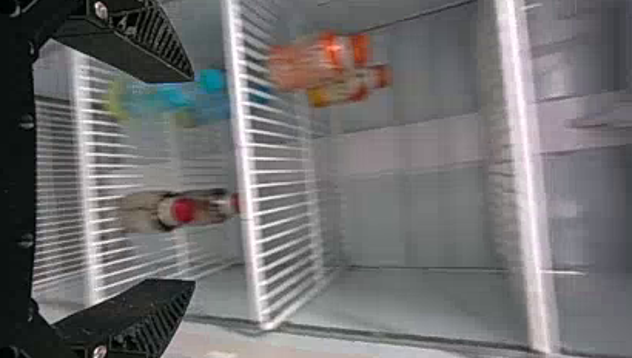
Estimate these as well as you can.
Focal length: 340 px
Weighing the spot at pixel [233, 33] against the spot at pixel [207, 42] for camera distance, the nearer is the spot at pixel [233, 33].
Measured from the camera, the closer of the spot at pixel [618, 121] and the spot at pixel [518, 151] is the spot at pixel [518, 151].
The Euclidean distance from the spot at pixel [617, 173] to the spot at pixel [363, 190] measures 412 millimeters.
As far as I can tell, the spot at pixel [466, 178] is 615 millimeters from the camera.
The z-distance from the camera to the spot at pixel [617, 173] is 518 millimeters.
The spot at pixel [363, 190] sits 684 millimeters from the camera.
The distance from the spot at pixel [207, 42] to the spot at pixel [466, 178] is 546 millimeters.
The vector from the spot at pixel [618, 121] to the spot at pixel [518, 151] has a length of 333 millimeters.
